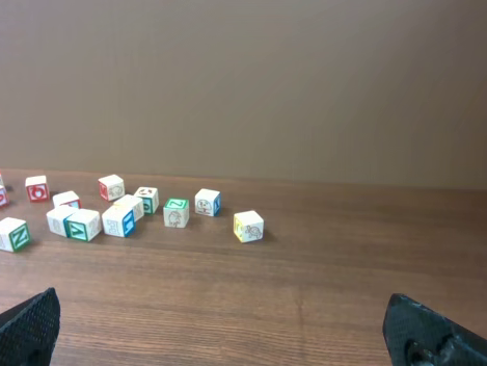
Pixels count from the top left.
1. Which way could the teal-printed cube at 82,223 slide in the image and risk hitting the yellow-printed cube at 248,226, right or left?
right
2. After swapping the positions of the teal-printed cube at 82,223 and the yellow-printed cube at 248,226 in an editor, which side of the teal-printed cube at 82,223 is the yellow-printed cube at 248,226 on, right or left?
left
